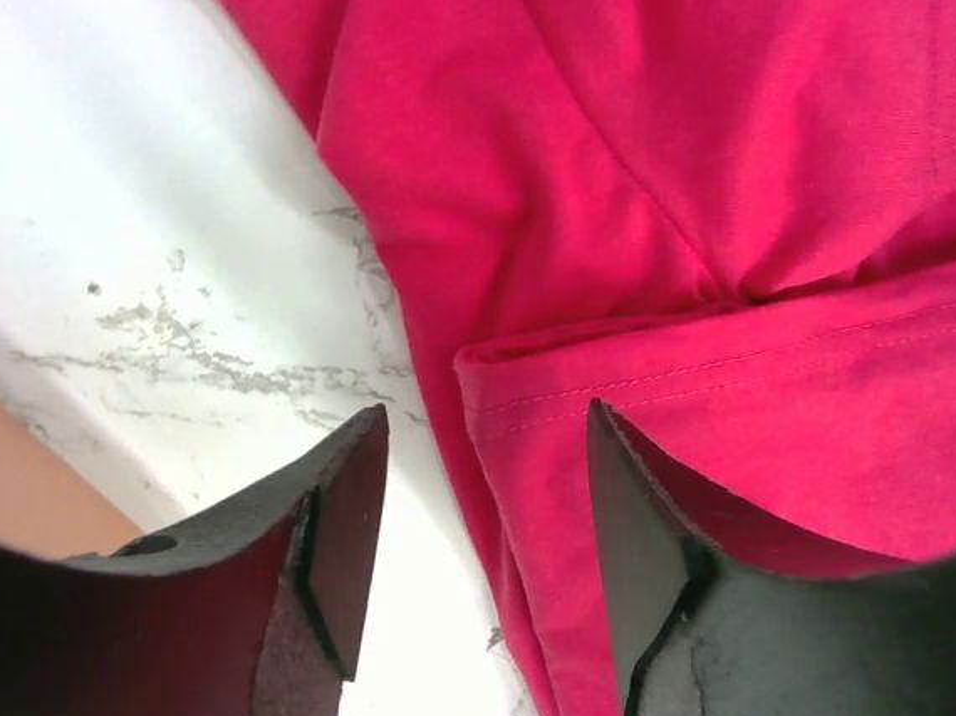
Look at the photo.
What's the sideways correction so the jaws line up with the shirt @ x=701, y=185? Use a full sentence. I need to move sideways to line up with the shirt @ x=701, y=185, and the move is 5.7 centimetres to the right.
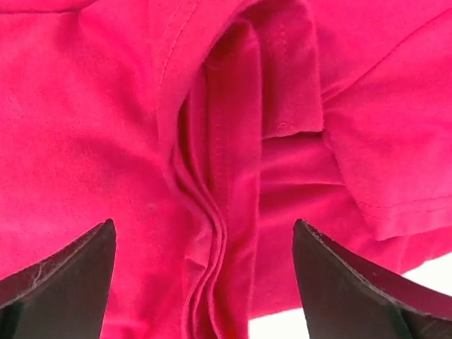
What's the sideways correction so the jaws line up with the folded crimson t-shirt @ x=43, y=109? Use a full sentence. I need to move sideways to line up with the folded crimson t-shirt @ x=43, y=109, and the move is 6.1 centimetres to the left.
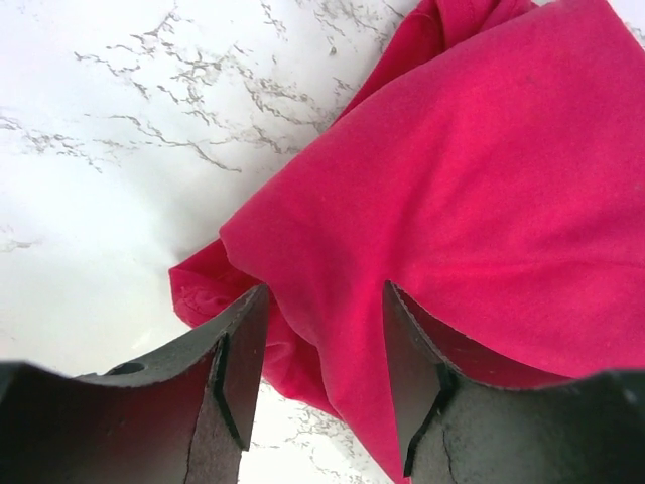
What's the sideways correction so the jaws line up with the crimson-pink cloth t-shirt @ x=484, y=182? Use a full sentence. I need to move sideways to line up with the crimson-pink cloth t-shirt @ x=484, y=182, and the move is 6.5 centimetres to the right.
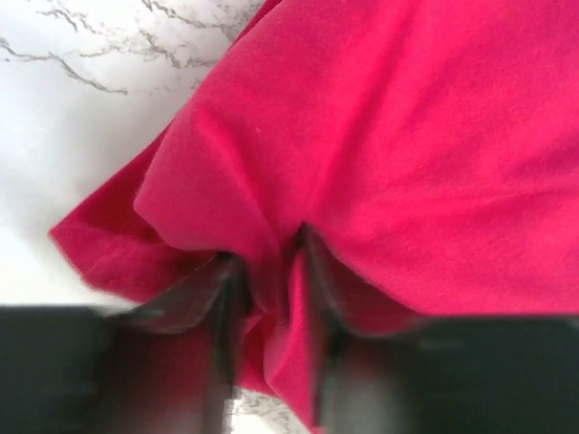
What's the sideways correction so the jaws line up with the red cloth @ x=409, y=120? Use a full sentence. I need to move sideways to line up with the red cloth @ x=409, y=120, and the move is 4.4 centimetres to the right.
